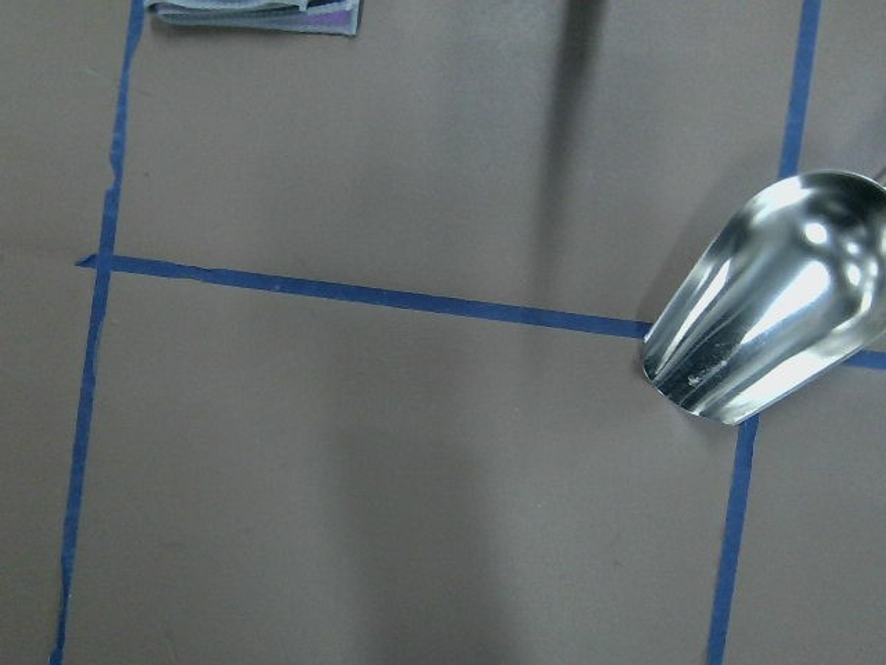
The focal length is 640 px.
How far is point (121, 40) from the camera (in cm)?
40.2
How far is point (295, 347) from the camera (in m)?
0.395
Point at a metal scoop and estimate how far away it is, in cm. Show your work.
Position in the image: (782, 298)
Edges: (728, 222), (823, 370)
Size in the image = √((823 - 728)² + (370 - 222)²) = 176 px
Physical size ≈ 9.6 cm
Depth = focal length × physical size / size in the image = 640 × 9.6 / 176 = 34.9 cm
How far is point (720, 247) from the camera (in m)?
0.341
